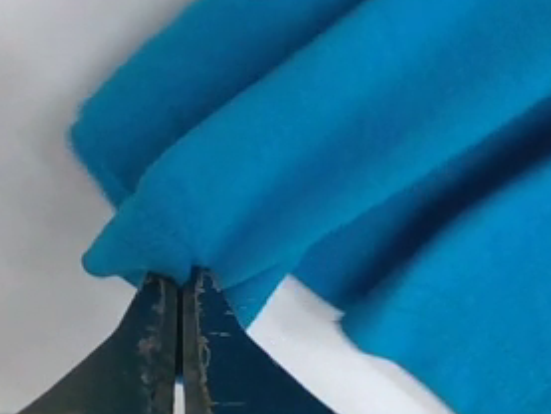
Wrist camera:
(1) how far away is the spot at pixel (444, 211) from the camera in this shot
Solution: Looks like 0.173 m.
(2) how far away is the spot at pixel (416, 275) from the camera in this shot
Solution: Looks like 0.174 m.
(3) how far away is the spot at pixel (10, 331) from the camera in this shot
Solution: Looks like 0.193 m.
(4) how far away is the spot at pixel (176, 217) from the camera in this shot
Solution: Looks like 0.150 m.
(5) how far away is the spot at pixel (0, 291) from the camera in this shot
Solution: Looks like 0.188 m.
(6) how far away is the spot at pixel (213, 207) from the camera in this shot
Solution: Looks like 0.152 m.
